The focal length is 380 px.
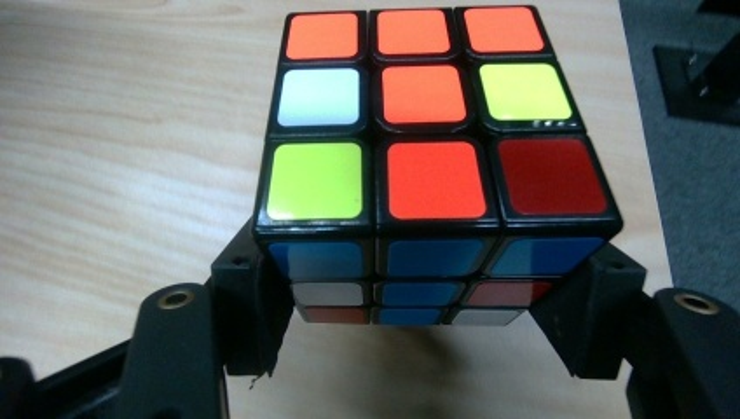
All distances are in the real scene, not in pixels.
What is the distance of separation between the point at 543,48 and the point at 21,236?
0.635 ft

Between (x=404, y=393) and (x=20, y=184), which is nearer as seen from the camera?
(x=404, y=393)

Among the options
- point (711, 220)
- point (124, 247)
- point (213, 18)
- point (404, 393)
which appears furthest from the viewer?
point (711, 220)

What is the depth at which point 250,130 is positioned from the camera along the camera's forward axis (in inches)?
7.05

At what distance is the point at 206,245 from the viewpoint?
14.8 centimetres

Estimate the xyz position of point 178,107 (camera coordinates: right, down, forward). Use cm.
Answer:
(-9.4, -5.0, 18.7)

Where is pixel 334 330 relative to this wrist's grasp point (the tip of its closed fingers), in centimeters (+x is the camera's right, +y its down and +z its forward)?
(-2.1, 3.6, 2.0)

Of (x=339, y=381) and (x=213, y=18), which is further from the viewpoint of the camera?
(x=213, y=18)

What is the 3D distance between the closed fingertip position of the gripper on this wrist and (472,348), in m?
0.051

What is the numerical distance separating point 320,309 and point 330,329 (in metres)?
0.051

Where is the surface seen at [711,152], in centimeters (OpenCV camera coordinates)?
(91.1, -15.0, 100.4)

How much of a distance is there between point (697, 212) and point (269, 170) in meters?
1.175

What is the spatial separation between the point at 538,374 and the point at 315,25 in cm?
12.4

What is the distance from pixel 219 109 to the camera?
0.611ft

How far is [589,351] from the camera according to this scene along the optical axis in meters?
0.069

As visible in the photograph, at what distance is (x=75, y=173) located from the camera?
16.6cm

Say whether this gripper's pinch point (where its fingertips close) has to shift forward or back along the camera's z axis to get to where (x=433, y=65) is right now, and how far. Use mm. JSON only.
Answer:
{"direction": "back", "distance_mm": 40}

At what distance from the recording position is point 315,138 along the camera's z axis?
0.065 m

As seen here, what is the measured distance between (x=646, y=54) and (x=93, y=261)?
1541 millimetres

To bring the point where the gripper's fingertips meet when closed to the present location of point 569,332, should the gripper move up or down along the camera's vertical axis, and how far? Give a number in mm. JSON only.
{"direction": "down", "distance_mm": 17}

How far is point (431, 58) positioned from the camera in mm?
73

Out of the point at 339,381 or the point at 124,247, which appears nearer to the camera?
the point at 339,381

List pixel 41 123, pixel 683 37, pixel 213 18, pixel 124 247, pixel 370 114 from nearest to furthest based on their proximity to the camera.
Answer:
pixel 370 114 < pixel 124 247 < pixel 41 123 < pixel 213 18 < pixel 683 37

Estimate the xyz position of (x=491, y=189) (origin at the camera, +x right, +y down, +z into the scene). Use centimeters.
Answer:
(1.9, -0.3, 5.9)

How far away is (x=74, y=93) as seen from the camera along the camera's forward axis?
19.2cm

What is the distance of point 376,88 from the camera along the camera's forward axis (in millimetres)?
70

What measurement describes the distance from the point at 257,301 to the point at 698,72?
1526mm
